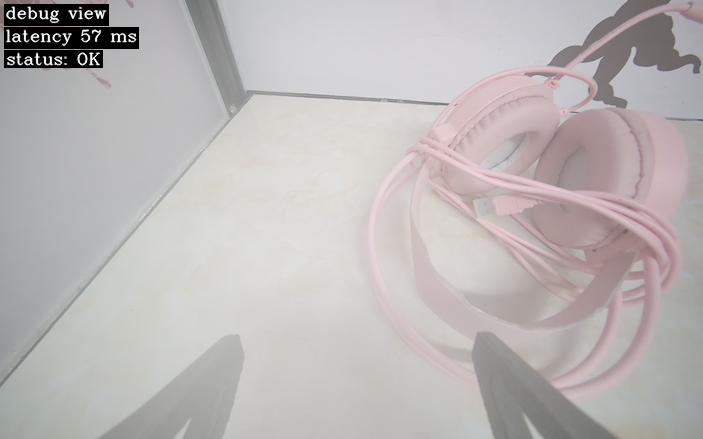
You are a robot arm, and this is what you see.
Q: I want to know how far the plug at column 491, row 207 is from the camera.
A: 19.6 centimeters
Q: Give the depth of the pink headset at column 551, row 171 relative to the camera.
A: 20.3 centimeters
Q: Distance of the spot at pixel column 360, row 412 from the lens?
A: 14.3 centimeters
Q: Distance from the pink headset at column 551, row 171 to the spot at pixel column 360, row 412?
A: 22.0 centimeters
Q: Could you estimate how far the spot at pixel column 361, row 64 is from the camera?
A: 39.5 centimeters
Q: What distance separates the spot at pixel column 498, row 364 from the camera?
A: 7.9 centimeters
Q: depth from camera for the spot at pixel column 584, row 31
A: 34.0 centimeters
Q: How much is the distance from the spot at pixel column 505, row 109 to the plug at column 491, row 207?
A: 6.9 centimeters
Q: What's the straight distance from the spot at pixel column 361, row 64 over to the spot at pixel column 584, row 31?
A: 31.3 centimeters
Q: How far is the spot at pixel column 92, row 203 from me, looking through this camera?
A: 25.0 centimeters
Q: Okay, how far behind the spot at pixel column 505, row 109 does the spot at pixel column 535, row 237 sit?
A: 3.9 centimeters
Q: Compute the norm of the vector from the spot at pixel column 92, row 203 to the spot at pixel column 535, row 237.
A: 43.1 centimeters
